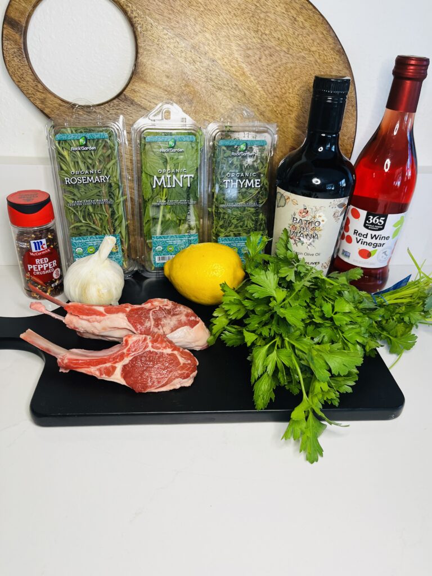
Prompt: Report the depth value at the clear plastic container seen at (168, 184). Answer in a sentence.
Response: It's 65.2 cm away.

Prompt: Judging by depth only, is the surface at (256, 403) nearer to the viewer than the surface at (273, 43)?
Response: yes

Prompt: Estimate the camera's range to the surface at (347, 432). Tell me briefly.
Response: Looks like 54.3 cm.

